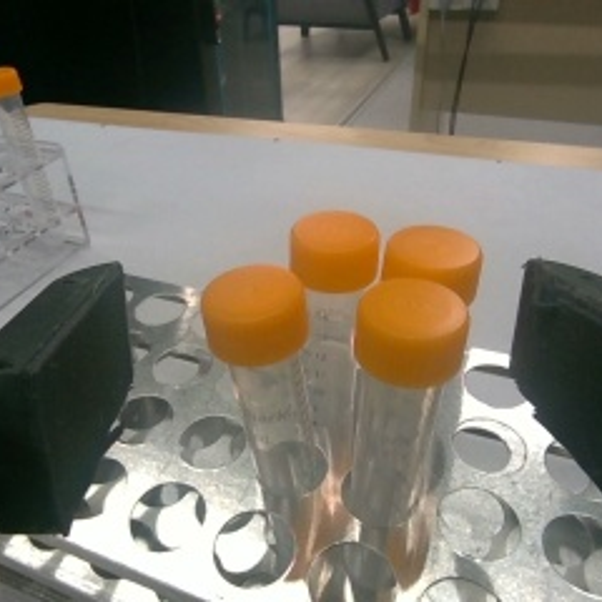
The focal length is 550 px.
### Edge to edge, how wide is one of the orange caps? Answer in centimetres.
about 2.0 cm

### Tell me the distance between the camera and the metal rack. Answer in centimetres.
about 13.0 cm

